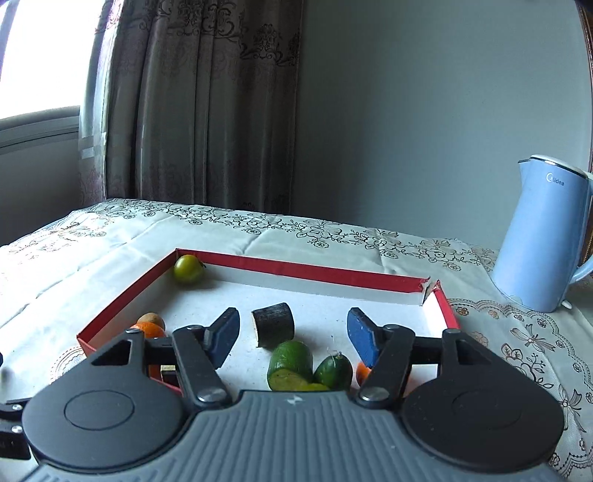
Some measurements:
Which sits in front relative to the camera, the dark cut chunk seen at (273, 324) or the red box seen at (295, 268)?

the dark cut chunk

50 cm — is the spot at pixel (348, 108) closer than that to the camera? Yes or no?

no

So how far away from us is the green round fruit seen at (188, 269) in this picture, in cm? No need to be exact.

about 30 cm

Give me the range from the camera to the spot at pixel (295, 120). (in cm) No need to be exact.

about 118 cm

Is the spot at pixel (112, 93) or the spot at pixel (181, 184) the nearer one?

the spot at pixel (112, 93)

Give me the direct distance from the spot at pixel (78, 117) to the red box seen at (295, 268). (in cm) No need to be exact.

about 87 cm

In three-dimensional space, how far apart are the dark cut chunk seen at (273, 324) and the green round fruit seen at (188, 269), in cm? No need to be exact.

about 14 cm

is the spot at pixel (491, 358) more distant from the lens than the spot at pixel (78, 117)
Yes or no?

no

